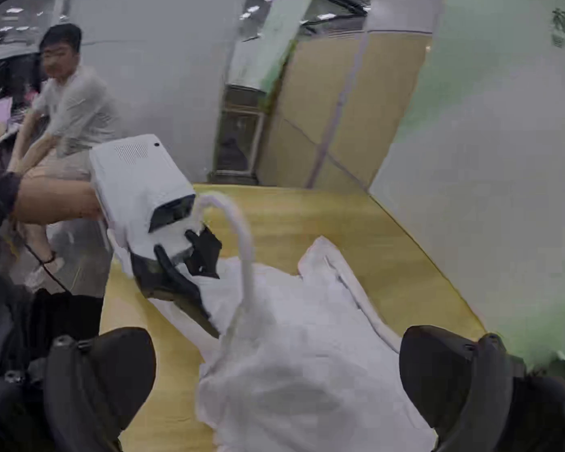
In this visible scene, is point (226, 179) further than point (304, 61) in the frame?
Yes

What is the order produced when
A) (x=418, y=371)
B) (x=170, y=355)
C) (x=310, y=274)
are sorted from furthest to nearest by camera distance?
(x=310, y=274) > (x=170, y=355) > (x=418, y=371)

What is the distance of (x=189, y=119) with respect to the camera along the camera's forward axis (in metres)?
1.40

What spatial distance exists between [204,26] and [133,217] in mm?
1530

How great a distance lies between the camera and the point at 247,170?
238.5cm

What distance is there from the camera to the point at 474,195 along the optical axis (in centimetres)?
47.2

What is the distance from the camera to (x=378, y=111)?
31.73 inches

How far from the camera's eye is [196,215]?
0.21 m

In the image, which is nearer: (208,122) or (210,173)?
(208,122)

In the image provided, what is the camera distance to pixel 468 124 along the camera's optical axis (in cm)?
46.8

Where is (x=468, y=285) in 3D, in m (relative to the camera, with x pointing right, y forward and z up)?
(0.499, 0.472, -0.160)

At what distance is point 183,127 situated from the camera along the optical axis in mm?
1427

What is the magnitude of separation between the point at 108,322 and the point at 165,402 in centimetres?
14.6

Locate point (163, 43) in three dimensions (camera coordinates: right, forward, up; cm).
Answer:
(-73.5, 100.0, 113.3)

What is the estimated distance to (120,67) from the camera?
99.0cm

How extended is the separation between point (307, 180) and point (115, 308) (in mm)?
1210

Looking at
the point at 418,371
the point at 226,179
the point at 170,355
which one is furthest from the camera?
the point at 226,179

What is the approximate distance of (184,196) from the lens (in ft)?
0.56

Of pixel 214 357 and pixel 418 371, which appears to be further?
pixel 214 357

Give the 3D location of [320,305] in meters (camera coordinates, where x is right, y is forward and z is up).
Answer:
(0.064, 0.372, -0.134)

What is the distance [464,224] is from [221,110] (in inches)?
60.75

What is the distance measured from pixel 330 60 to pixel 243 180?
55.87 inches

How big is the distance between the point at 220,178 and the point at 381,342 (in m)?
2.09
